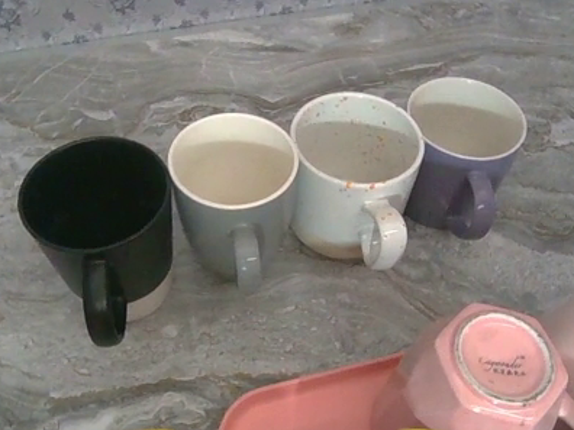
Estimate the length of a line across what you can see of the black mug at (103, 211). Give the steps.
Real span: about 12.1 cm
Endpoints: (64, 145), (159, 304)
Span in pixels = sqrt((159 - 64)^2 + (304 - 145)^2) = 185 px
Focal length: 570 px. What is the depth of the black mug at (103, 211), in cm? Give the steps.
Depth = focal length * real span / span in pixels = 570 * 12.1 / 185 = 37.3 cm
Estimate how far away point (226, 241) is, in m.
0.351
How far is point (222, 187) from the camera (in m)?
0.383
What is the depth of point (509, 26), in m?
0.626
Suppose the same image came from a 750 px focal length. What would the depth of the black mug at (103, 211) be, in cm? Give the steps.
Depth = focal length * real span / span in pixels = 750 * 12.1 / 185 = 49.1 cm
